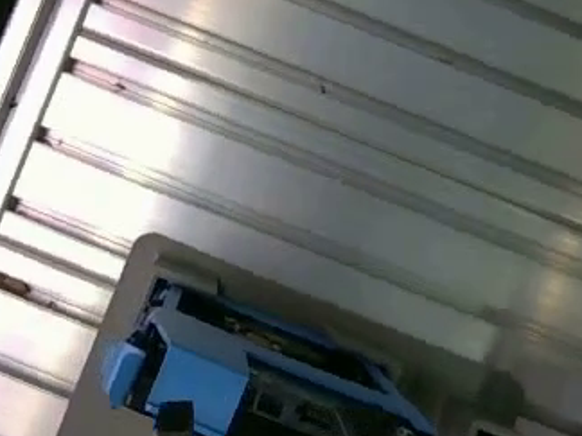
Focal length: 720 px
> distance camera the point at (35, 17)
0.361m
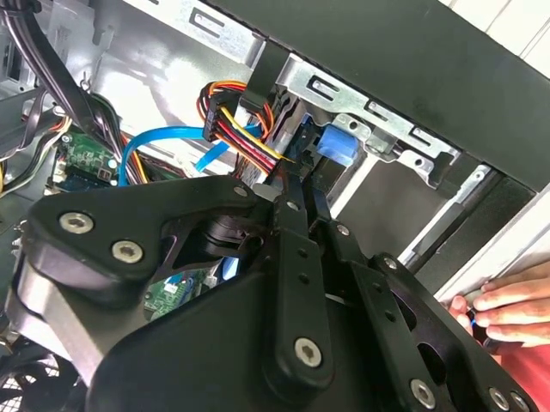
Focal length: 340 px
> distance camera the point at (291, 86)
0.128m
